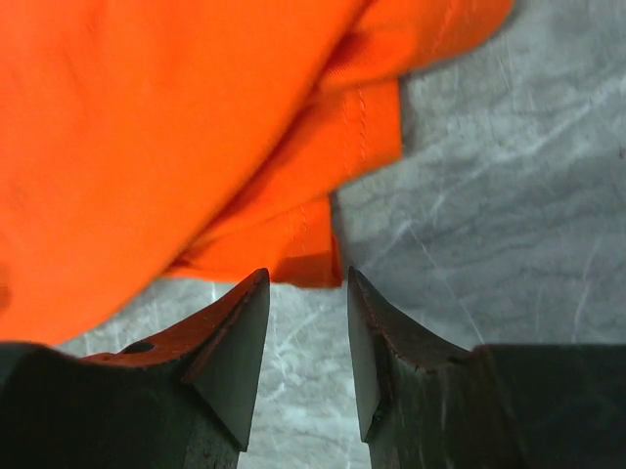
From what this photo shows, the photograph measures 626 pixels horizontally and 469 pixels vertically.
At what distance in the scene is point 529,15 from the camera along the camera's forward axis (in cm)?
10.2

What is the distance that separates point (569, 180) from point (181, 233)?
0.134 meters

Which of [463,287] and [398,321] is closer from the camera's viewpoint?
[398,321]

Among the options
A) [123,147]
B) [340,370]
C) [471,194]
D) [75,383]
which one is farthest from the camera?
[340,370]

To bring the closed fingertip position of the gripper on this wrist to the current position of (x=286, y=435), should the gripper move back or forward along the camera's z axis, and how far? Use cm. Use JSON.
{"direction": "forward", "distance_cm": 5.0}

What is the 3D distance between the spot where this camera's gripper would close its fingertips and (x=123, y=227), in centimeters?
8.0

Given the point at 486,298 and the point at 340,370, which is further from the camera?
the point at 340,370

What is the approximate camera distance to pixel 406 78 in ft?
0.391

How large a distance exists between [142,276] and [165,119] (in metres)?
0.072

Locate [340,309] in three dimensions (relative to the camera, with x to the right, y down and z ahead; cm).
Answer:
(0.8, 3.2, 15.8)

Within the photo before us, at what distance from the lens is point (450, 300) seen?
0.138m

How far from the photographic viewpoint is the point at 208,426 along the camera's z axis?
74mm

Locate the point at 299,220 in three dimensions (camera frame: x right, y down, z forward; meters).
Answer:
(-0.008, -0.005, 0.148)

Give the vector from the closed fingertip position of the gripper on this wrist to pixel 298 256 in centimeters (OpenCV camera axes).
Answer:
(-0.4, -0.9, 0.5)

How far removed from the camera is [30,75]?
14.3cm

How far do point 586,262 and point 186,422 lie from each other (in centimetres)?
11.8

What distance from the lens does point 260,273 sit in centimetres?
14.1

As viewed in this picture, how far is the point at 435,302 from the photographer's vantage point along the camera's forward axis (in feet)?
0.461

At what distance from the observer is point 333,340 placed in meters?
0.166

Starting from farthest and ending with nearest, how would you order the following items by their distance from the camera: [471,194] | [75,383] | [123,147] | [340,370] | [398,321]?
[340,370] > [123,147] > [471,194] > [398,321] > [75,383]

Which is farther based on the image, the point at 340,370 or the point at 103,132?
the point at 340,370

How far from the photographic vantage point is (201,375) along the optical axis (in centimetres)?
6.9

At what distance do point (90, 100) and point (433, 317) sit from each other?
152mm

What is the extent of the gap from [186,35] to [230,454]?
120mm

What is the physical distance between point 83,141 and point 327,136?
3.90 inches

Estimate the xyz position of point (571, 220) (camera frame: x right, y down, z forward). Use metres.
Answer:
(0.075, -0.004, 0.114)

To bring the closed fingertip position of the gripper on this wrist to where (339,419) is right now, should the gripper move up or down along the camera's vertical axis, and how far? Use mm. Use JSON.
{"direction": "down", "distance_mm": 70}
